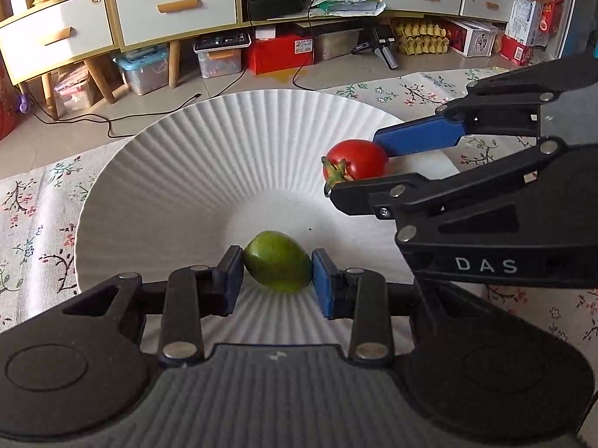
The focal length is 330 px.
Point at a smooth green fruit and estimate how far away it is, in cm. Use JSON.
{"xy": [277, 260], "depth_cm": 14.2}
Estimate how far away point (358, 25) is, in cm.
111.0
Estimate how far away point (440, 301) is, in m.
0.082
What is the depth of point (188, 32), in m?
0.897
